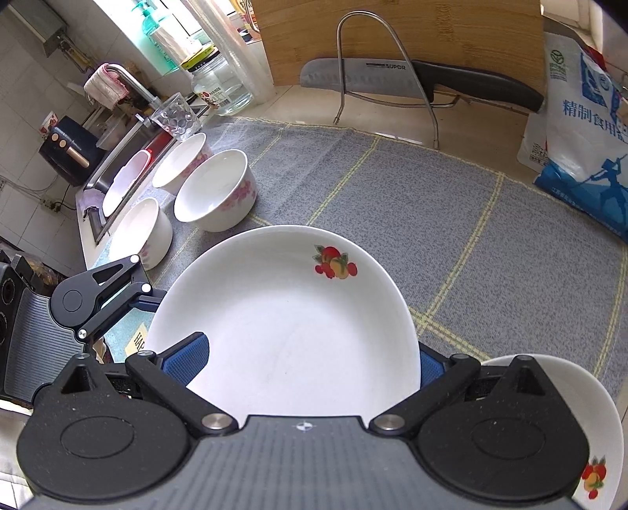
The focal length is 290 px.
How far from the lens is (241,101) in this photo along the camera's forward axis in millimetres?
501

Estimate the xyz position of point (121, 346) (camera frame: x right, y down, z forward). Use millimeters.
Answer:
(-259, 111, 347)

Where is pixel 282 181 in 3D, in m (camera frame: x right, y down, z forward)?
(-0.026, -0.104, 0.341)

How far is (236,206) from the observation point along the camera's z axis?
30.6cm

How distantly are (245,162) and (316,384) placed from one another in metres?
0.249

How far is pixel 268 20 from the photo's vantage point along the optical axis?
0.946 ft

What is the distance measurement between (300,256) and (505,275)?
0.524 ft

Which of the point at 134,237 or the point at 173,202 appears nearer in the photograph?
the point at 134,237

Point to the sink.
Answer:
(118, 169)

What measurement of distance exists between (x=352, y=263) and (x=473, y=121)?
27.0 centimetres

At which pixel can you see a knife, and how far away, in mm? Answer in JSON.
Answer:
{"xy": [393, 75], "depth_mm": 246}

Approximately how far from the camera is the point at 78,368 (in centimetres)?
6.9

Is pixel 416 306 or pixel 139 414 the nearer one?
pixel 139 414

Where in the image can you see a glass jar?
(220, 86)

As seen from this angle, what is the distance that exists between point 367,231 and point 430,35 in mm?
211

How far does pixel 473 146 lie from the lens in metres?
0.250

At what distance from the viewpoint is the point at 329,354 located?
0.148 metres

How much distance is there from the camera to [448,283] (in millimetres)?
206

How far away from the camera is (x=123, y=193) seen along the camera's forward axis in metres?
0.654

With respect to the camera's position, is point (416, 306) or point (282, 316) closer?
point (282, 316)
